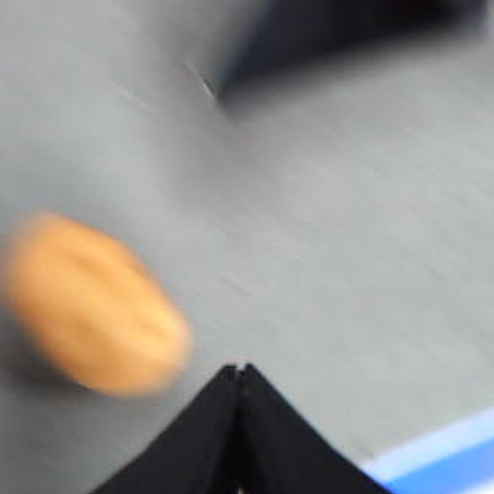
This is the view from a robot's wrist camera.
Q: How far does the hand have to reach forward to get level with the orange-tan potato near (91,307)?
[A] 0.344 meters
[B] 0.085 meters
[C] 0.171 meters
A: C
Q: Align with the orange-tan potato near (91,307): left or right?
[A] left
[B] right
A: A
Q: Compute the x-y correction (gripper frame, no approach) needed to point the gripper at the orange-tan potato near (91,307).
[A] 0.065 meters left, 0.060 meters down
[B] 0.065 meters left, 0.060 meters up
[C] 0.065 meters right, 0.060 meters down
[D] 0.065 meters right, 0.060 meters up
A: A
